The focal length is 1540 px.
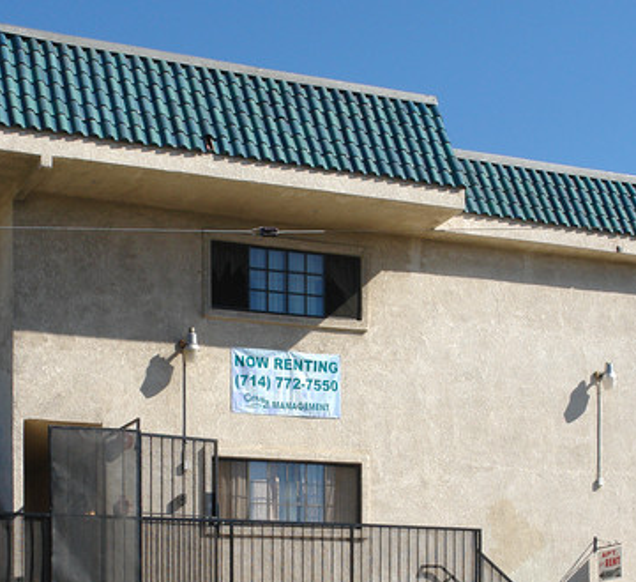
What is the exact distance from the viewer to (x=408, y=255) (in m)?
22.5

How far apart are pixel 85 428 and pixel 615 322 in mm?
9509

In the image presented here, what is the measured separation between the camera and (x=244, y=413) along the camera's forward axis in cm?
2073

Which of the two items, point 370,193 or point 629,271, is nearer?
point 370,193

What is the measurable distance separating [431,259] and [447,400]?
2.07m

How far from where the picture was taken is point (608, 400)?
23.7 metres

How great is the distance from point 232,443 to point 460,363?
389 centimetres

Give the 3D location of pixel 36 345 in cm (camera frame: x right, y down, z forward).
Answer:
(-357, 69, 1937)

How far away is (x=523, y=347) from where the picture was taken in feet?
75.9

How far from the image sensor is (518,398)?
75.4ft

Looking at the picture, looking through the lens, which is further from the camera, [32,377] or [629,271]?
[629,271]

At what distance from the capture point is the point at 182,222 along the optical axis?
20.7 meters

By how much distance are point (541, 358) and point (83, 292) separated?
7296 millimetres

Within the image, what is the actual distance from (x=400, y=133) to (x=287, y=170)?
218 cm

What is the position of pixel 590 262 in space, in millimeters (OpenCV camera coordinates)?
(4162, -418, 24008)

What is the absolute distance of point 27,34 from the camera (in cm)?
1955

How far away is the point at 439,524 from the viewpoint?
22.0m

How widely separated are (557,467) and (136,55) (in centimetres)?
868

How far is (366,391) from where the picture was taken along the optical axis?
21757 mm

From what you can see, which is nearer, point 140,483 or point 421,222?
point 140,483

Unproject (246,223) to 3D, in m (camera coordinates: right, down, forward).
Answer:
(-0.98, -0.91, 21.12)
